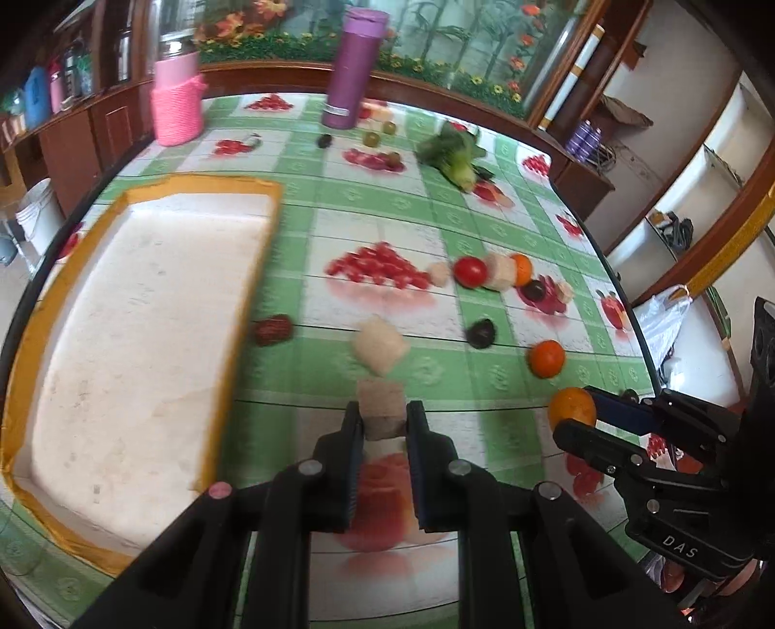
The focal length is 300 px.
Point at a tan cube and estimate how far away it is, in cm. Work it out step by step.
Location: (380, 346)
Edge pixels: (360, 329), (397, 362)
Span in pixels = √((397 - 360)² + (362 - 329)²) = 50 px
Real span ≈ 3.2 cm
Depth = focal length · real span / span in pixels = 300 · 3.2 / 50 = 19.2 cm
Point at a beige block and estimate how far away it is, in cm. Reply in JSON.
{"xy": [502, 269], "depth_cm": 26.0}
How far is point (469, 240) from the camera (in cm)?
31.8
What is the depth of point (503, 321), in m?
0.27
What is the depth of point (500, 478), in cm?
18.9
